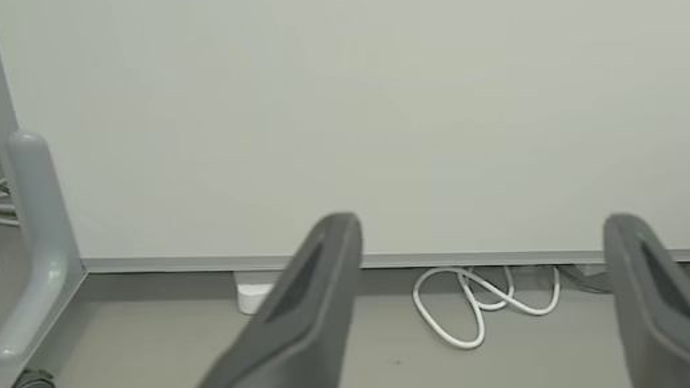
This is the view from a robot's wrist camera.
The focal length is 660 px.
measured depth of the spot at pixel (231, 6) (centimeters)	68.1
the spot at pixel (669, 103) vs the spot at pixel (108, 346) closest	spot at pixel (669, 103)
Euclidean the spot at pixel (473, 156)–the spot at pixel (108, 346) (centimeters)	47.6
